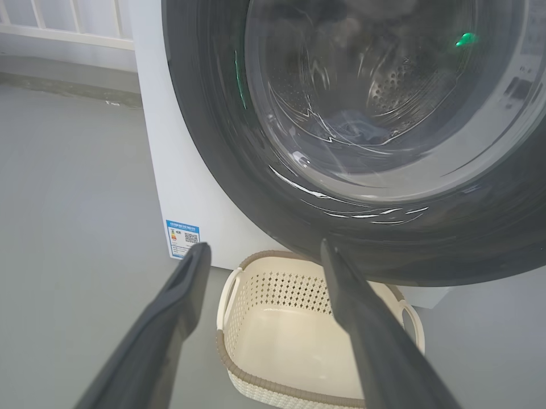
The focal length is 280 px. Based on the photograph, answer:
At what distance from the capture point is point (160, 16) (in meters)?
0.34

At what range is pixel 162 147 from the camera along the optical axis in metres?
0.45

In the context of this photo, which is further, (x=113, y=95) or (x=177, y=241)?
(x=113, y=95)

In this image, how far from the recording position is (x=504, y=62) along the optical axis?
32.6 centimetres

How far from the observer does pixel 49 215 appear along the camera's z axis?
0.70 m

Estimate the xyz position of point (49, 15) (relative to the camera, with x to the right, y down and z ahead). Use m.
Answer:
(-0.940, -0.802, 1.161)

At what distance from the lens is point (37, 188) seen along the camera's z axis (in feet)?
2.54

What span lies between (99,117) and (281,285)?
105.2 cm

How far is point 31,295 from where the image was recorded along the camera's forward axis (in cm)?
52.8

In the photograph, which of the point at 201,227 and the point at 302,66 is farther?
the point at 201,227

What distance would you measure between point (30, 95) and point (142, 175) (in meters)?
0.85

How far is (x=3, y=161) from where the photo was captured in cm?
84.7

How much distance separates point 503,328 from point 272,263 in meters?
0.56

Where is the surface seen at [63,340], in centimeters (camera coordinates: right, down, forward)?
(-36.9, 24.0, 47.0)

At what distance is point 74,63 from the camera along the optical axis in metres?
1.32

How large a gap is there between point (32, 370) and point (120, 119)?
0.96 meters

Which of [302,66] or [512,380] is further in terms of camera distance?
[512,380]
